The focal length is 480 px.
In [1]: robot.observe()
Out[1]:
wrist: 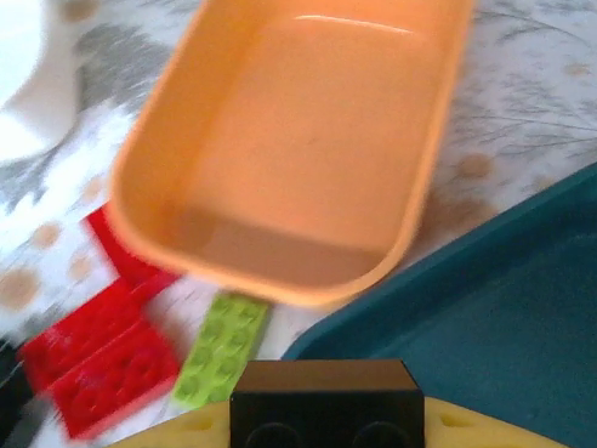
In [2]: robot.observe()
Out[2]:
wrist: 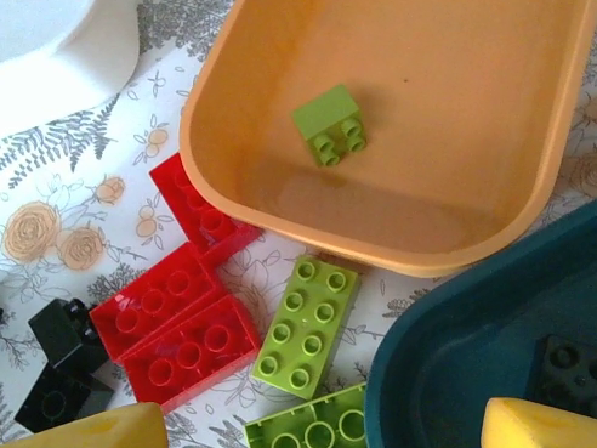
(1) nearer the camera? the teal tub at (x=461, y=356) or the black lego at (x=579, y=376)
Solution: The closer one is the black lego.
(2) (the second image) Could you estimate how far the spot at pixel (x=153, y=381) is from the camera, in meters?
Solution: 0.227 metres from the camera.
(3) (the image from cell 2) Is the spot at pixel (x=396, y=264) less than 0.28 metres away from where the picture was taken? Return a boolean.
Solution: True
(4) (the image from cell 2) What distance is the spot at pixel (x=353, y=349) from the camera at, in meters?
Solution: That's 0.233 metres.
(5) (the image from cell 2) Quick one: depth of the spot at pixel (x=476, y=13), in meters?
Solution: Close to 0.281 metres.
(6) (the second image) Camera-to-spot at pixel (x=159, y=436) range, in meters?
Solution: 0.090 metres or so.
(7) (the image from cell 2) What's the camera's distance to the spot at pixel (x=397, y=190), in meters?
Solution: Depth: 0.253 metres.
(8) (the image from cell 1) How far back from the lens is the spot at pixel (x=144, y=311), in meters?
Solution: 0.288 metres from the camera.
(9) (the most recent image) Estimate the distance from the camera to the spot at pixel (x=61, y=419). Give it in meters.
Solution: Roughly 0.230 metres.
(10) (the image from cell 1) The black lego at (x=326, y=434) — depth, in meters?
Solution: Around 0.073 metres.
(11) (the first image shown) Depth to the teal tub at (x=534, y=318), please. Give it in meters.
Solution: 0.253 metres from the camera.
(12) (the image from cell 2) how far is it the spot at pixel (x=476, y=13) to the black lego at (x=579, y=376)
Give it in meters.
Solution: Looks like 0.210 metres.
